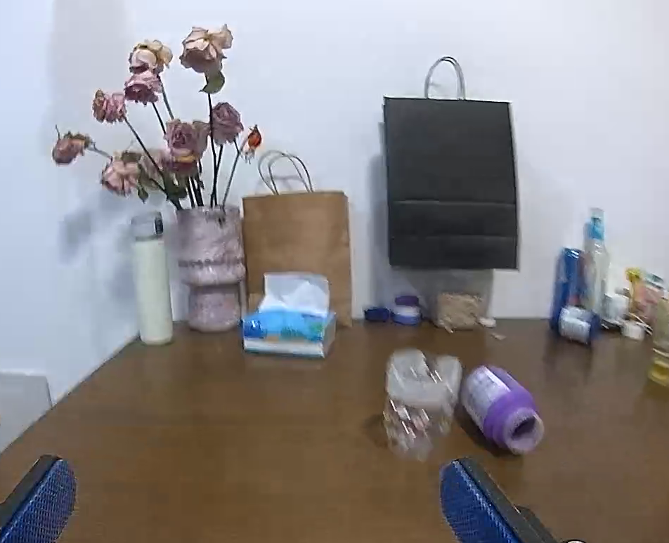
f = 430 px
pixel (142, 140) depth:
0.847m
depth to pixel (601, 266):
0.901m
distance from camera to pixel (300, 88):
0.864m
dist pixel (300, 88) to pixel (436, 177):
0.340m
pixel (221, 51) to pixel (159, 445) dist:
0.547m
